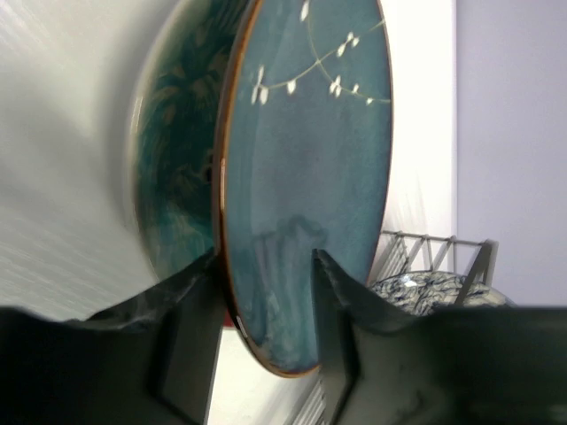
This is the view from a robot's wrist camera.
Q: Range to point (184, 122) in millimetres?
A: approx. 151 millimeters
Q: How far does point (184, 122) sit from point (176, 258) in millimetres?
A: approx. 65 millimeters
Q: What's the distance from my viewpoint to point (131, 402) in millimetres?
A: approx. 63 millimeters
